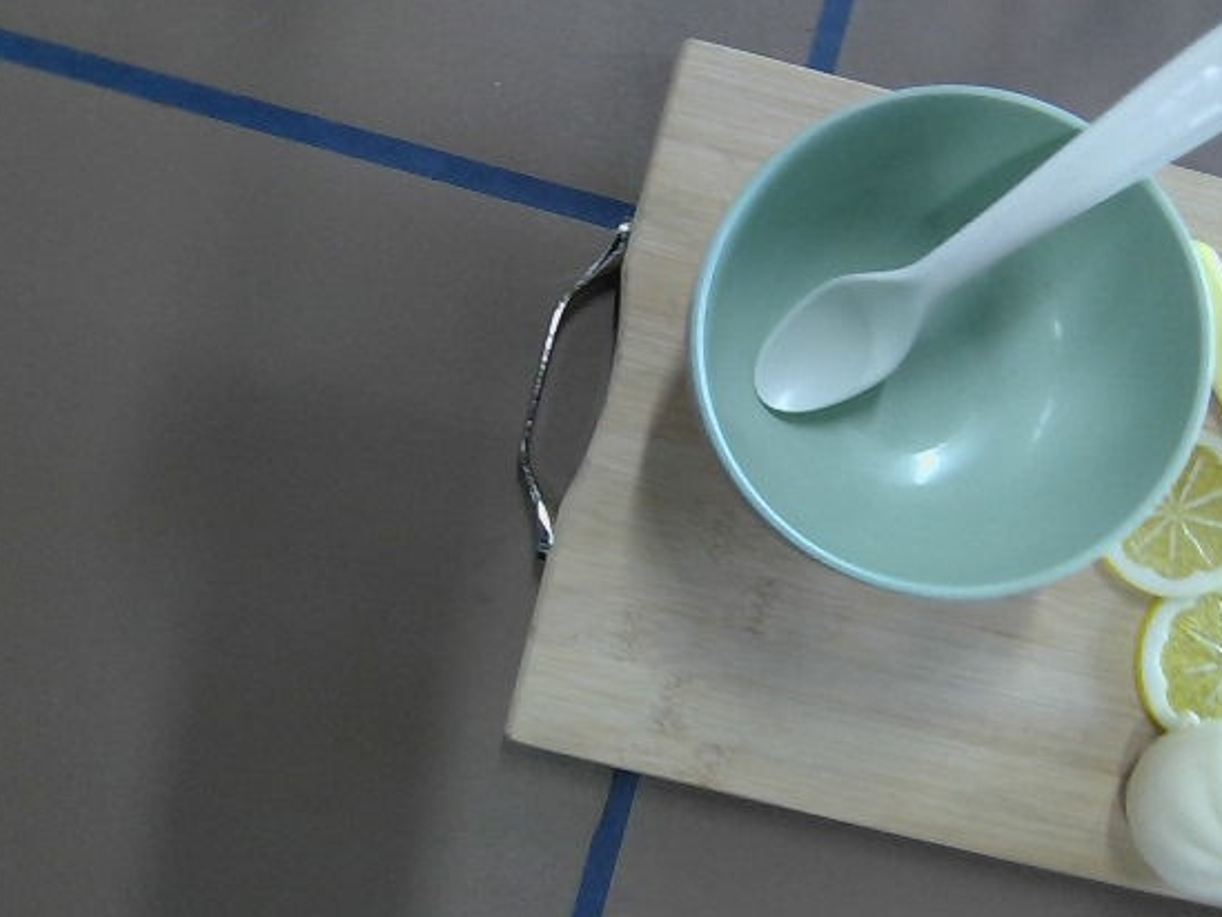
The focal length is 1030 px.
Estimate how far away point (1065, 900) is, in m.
0.350
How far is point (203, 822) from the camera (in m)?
0.340
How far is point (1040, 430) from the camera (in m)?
0.307
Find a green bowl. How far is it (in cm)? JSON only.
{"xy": [1036, 424], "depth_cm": 30.9}
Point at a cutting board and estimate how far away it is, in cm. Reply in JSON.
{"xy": [700, 655], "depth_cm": 33.8}
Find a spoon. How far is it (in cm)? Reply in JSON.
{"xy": [846, 332], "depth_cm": 30.6}
